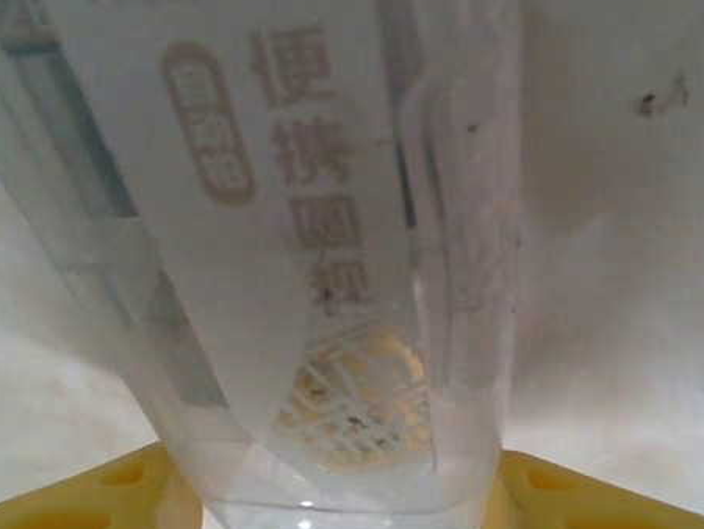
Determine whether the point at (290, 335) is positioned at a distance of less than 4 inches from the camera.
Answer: yes
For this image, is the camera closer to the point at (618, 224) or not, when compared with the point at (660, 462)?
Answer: yes
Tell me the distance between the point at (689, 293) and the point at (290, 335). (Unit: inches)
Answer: approx. 2.2 inches
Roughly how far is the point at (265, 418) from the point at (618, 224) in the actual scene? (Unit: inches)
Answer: approx. 1.9 inches
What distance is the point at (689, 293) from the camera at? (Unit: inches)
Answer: approx. 3.3 inches
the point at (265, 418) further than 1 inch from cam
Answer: yes
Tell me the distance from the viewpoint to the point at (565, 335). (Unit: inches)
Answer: approx. 3.5 inches
